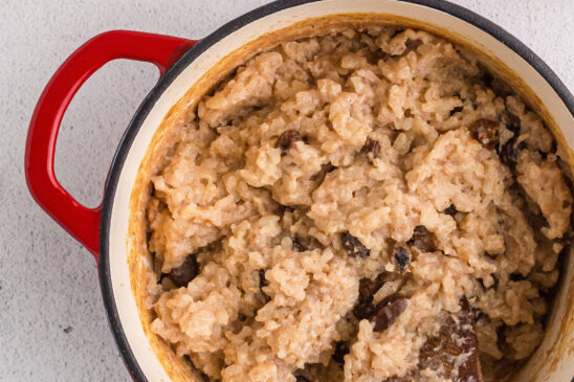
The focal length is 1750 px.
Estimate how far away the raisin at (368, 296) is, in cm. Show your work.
Edges: (380, 272), (365, 318)
Real size ≈ 2.1 cm
Apparent size = √((380 − 365)² + (318 − 272)²) = 48 px
Depth = focal length × real size ÷ apparent size = 1750 × 2.1 ÷ 48 = 76.6 cm
